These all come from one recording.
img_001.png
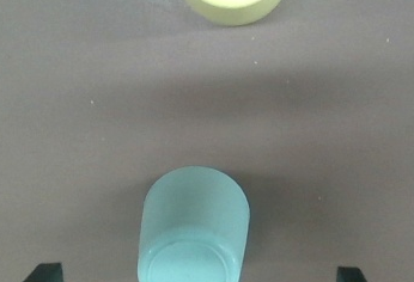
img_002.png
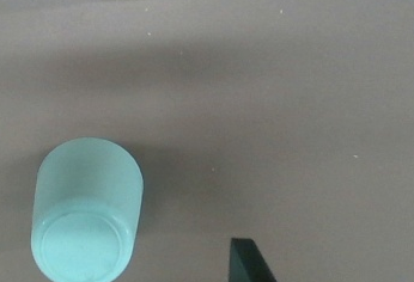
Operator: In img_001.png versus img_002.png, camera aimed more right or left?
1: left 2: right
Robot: 1
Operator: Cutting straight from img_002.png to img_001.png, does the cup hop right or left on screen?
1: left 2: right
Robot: 2
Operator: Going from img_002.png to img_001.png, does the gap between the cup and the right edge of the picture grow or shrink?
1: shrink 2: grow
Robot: 1
